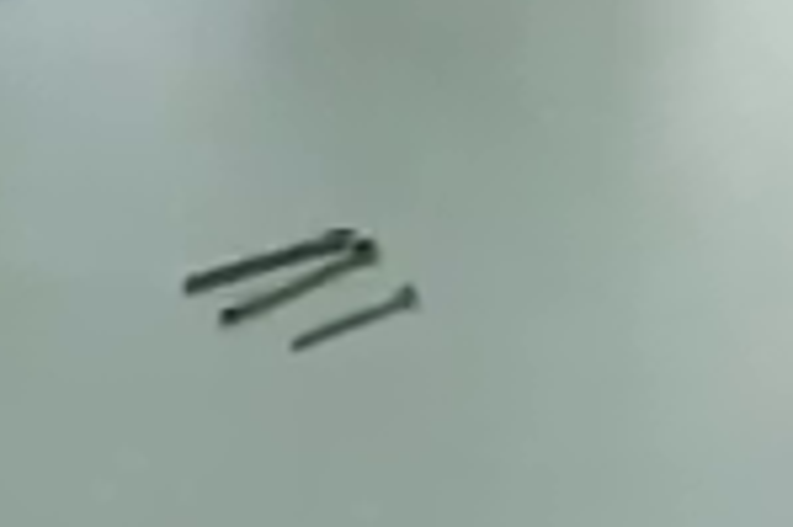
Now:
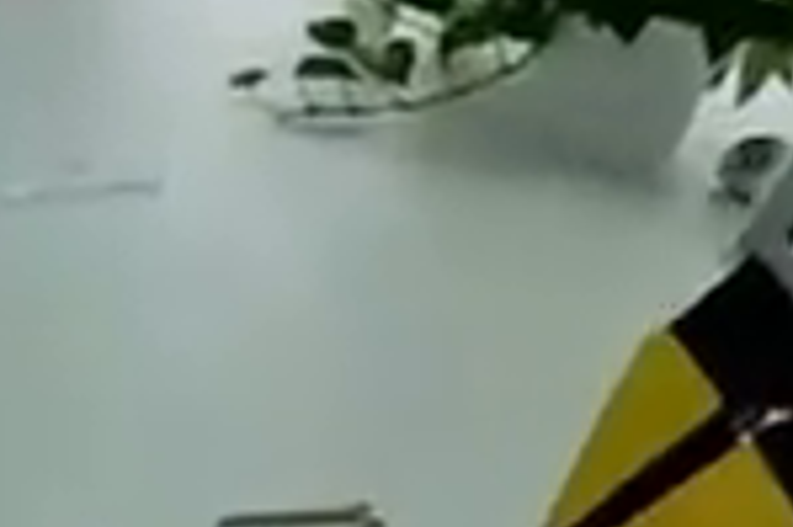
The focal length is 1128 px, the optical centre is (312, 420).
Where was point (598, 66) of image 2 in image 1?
out of view
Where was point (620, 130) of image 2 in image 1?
out of view
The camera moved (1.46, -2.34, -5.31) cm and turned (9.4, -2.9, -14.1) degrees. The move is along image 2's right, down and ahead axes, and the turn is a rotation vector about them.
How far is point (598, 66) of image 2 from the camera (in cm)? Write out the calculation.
In image 1: out of view, so can't triangulate
Depth by eye ≈ 77.3 cm
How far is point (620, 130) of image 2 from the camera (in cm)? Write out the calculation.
In image 1: out of view, so can't triangulate
Depth by eye ≈ 80.8 cm
